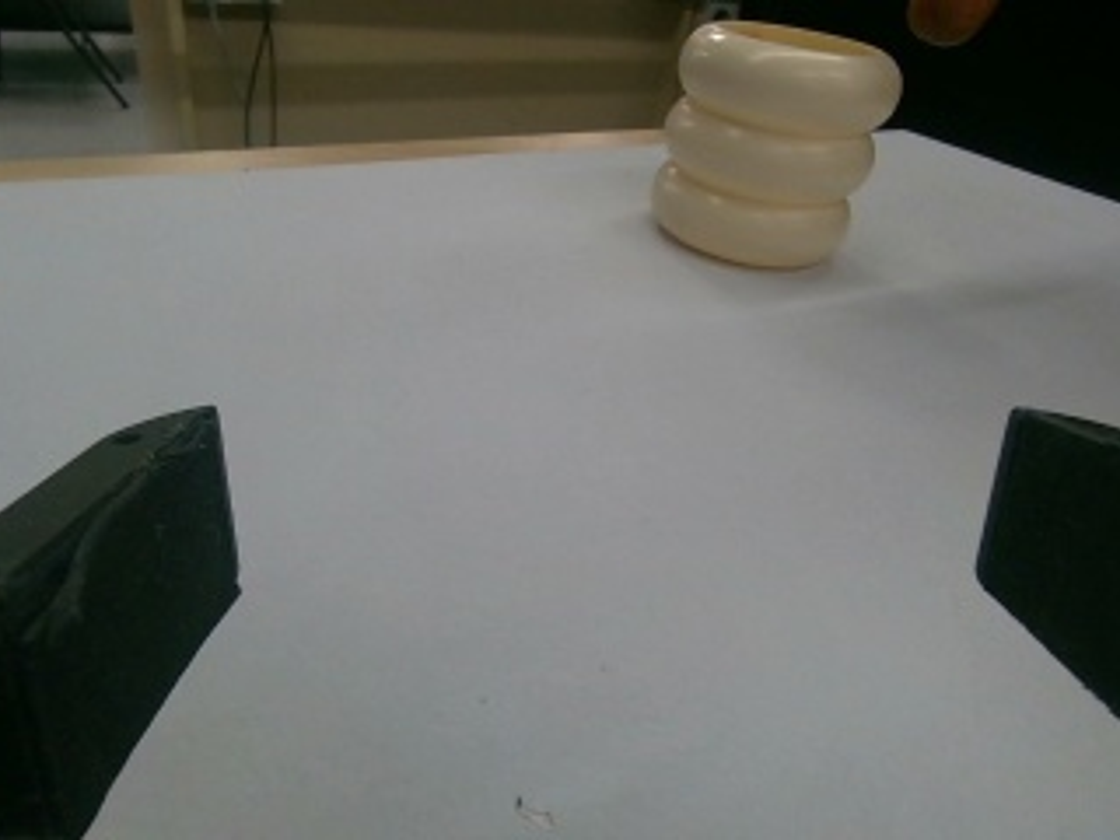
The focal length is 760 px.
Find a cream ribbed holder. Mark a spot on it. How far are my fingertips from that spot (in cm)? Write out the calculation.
Where the fingertips would meet: pixel (592, 433), depth ≈ 11.2 cm
Cream ribbed holder: pixel (778, 113), depth ≈ 33.5 cm
Forward = object depth - fingertip depth = 33.5 - 11.2 = 22.3 cm
Right of the fingertips ≈ 10.2 cm
Down from the fingertips ≈ -13.8 cm
Distance = sqrt(forward^2 + right^2 + down^2) = sqrt(22.3^2 + 10.2^2 + (-13.8)^2) = 28.1 cm
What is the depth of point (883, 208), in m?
0.490
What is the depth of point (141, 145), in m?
2.482
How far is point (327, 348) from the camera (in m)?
0.268
